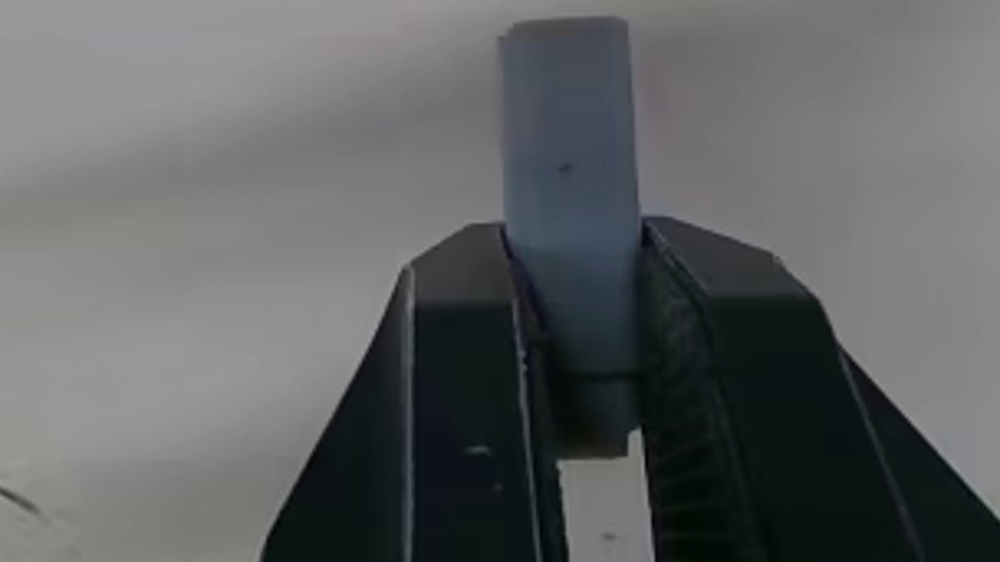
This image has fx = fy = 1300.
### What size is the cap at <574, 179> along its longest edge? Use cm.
3.2 cm.

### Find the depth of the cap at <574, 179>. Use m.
0.093 m.

